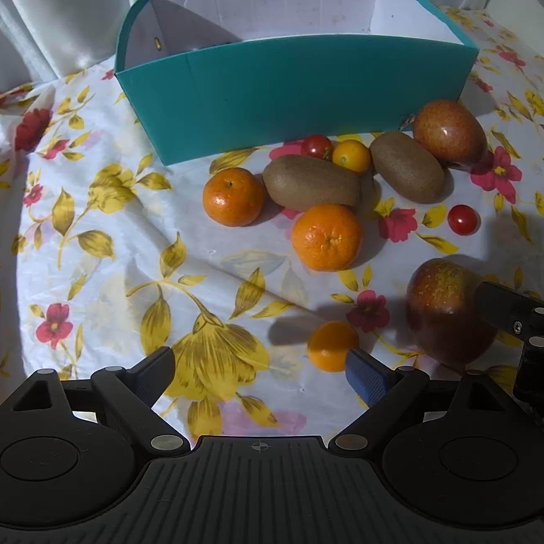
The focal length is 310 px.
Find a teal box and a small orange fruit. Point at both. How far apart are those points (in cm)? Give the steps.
Teal box: at (212, 76), depth: about 17.9 cm
Small orange fruit: at (328, 344), depth: about 18.1 cm
Offset across the image: about 19.0 cm
Depth offset = 18.1 - 17.9 = 0.2 cm
Total distance = sqrt(offset across the image^2 + depth offset^2) = sqrt(19.0^2 + 0.2^2) = 19.0 cm
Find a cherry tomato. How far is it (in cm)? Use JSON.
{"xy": [463, 219], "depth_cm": 20.5}
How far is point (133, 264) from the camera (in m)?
0.23
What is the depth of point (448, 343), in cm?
14.9
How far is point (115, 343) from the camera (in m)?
0.22
